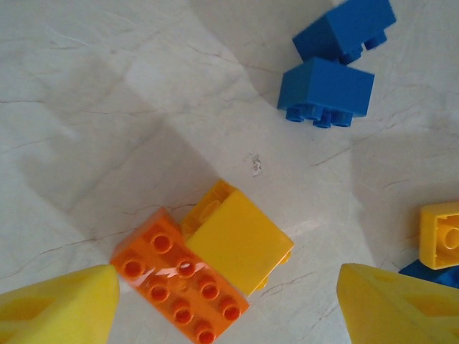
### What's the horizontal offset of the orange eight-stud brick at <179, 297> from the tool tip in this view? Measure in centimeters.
2.2 cm to the left, approximately.

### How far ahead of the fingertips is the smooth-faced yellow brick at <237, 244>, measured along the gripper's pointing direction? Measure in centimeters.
Estimated 2.6 cm.

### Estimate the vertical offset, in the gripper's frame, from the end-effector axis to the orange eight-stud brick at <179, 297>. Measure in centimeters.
The gripper should go 3.6 cm down.

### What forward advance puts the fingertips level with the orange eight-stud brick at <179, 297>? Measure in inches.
I'd say 0.9 in.

